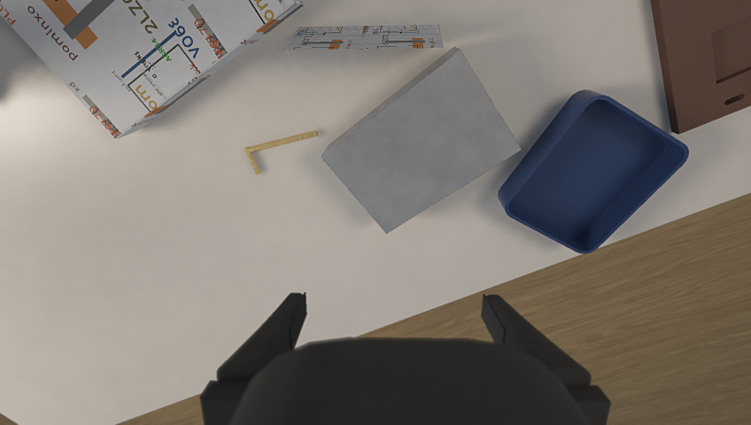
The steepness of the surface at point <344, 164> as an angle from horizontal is 0 deg.
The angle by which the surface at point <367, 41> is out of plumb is 16 deg.
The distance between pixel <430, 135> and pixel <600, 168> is 17.3 centimeters.
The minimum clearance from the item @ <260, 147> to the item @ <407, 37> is 7.2 centimeters.
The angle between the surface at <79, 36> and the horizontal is 0 deg.
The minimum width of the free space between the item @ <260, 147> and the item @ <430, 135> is 1.3 centimeters.
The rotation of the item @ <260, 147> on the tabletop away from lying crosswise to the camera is 15 deg.
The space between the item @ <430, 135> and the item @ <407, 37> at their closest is 1.0 centimeters.
